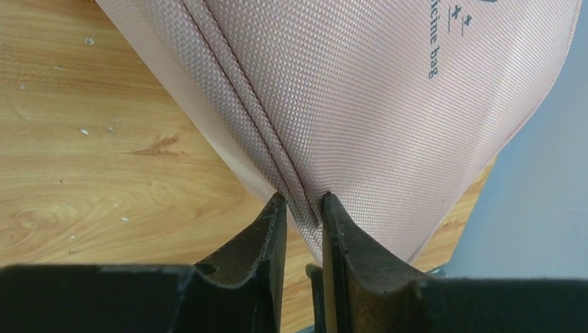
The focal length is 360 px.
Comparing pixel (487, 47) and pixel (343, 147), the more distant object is pixel (487, 47).
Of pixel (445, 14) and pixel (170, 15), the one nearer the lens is pixel (170, 15).
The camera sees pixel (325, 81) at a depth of 4.9 inches.
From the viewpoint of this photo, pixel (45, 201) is 6.6 inches away.
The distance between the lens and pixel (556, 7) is 7.4 inches.
